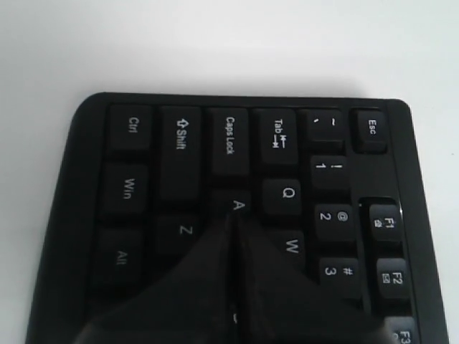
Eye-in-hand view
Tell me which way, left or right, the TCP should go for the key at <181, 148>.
For the key at <181, 148>, it's left.

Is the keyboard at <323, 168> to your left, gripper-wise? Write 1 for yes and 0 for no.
0

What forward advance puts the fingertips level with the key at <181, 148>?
Around 1.1 inches to go.

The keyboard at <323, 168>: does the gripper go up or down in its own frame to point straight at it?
You'd move up.

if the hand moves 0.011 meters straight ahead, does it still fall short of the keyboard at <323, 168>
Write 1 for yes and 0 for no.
1

